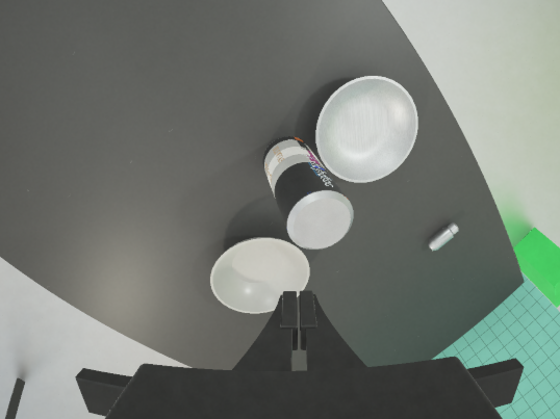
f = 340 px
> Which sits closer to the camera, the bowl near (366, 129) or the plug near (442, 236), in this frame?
That would be the bowl.
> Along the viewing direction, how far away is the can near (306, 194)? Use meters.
Estimated at 0.246 m.
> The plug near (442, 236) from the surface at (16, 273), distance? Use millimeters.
Around 1683 mm, point to point.
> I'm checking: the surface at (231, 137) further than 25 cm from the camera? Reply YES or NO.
YES
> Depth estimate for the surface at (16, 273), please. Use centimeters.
About 124.8 cm from the camera.
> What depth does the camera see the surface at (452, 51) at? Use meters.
Estimated at 1.120 m.
